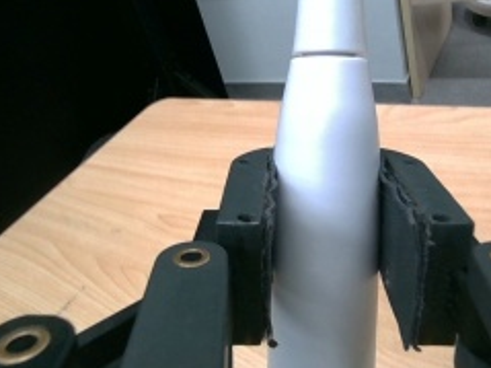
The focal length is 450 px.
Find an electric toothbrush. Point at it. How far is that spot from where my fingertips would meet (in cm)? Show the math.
Where the fingertips would meet: pixel (319, 192), depth ≈ 11.2 cm
Electric toothbrush: pixel (323, 159), depth ≈ 9.1 cm
Ahead = object depth − fingertip depth = 9.1 − 11.2 = -2.1 cm
Right of the fingertips ≈ -0.1 cm
Down from the fingertips ≈ -0.8 cm
Distance = √(ahead² + right² + down²) = √((-2.1)² + (-0.1)² + (-0.8)²) = 2.2 cm
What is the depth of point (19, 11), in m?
1.107
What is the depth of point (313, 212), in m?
0.091
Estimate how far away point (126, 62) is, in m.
1.389
